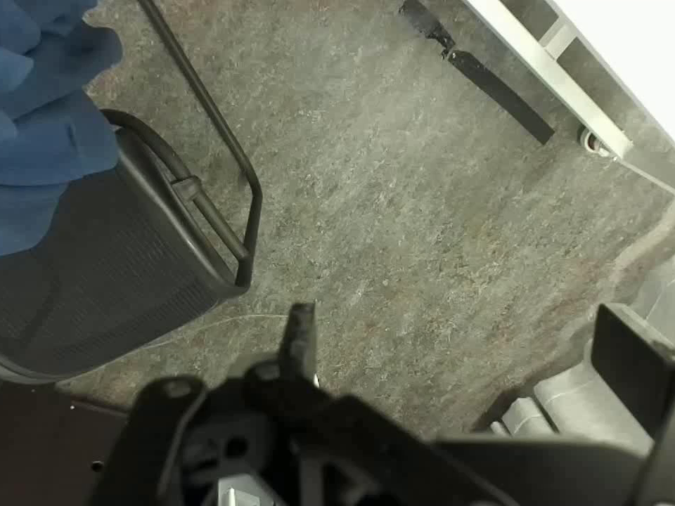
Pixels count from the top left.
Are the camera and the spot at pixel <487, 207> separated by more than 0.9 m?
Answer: Yes
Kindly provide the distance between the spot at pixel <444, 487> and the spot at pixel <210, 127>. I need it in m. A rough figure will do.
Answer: ~1.4 m
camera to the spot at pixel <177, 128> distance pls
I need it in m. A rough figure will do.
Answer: ~1.4 m
